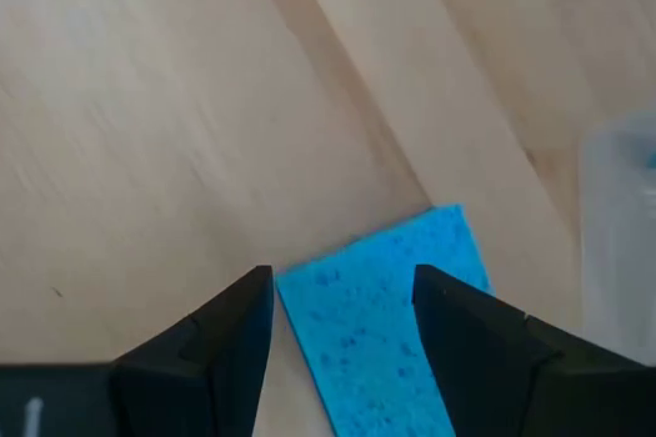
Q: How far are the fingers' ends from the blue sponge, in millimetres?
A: The blue sponge is located 9mm from the end effector's fingertips.
